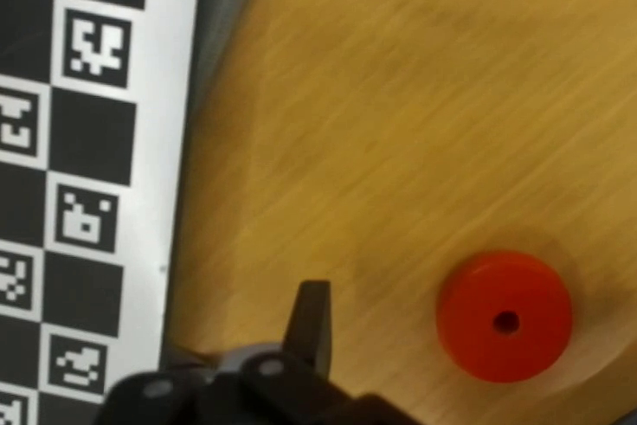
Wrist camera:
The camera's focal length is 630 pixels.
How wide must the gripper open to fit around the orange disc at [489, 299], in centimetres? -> Probably around 4 cm.
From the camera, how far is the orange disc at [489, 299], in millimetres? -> I'd say 169 mm.
